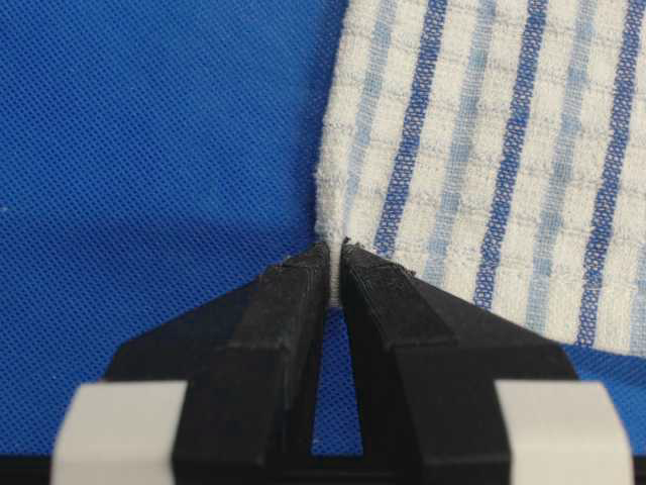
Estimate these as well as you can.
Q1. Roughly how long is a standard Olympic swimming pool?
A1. 50 metres

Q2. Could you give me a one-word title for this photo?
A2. Grasping

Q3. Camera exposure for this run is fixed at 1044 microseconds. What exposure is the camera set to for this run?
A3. 1044 microseconds

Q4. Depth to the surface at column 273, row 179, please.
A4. roughly 17.2 centimetres

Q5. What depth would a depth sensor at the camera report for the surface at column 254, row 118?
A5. roughly 17.3 centimetres

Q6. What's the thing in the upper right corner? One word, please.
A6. Towel

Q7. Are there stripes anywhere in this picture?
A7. Yes, there are.

